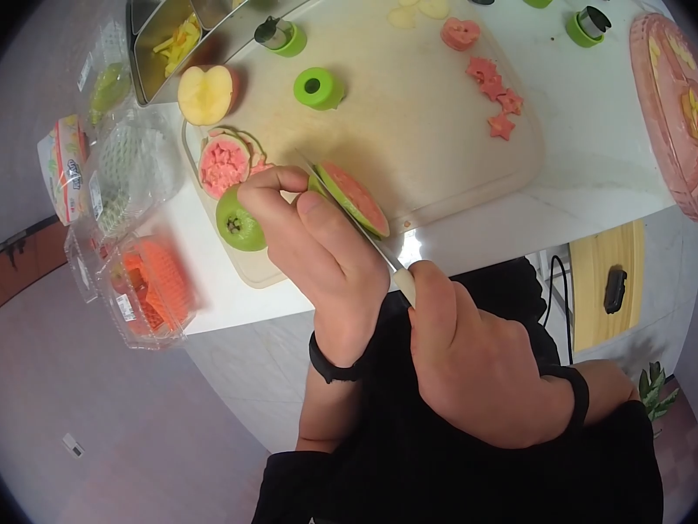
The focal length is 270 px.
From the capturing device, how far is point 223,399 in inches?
83.54

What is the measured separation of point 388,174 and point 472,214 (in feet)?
0.25

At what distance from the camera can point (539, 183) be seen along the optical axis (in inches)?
6.74

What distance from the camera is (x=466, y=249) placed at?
210 millimetres

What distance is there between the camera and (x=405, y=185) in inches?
8.08

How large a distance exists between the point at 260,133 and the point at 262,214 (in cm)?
11.7

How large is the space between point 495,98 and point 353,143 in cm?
12.1

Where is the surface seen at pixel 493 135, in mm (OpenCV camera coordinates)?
(108, -96, 165)

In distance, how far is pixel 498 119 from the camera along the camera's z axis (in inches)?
6.25

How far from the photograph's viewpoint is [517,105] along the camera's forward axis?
150mm

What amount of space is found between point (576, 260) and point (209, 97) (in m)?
0.68

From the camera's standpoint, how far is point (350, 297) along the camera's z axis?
18.5 cm

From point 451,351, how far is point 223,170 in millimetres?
250

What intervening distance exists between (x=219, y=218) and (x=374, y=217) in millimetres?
151

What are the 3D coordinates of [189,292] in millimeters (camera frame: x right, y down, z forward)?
(-236, 44, 346)

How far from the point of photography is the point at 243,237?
23.7 centimetres

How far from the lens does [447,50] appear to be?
15.1cm

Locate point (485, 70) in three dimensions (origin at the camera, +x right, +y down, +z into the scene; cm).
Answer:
(9.9, -14.3, 14.1)
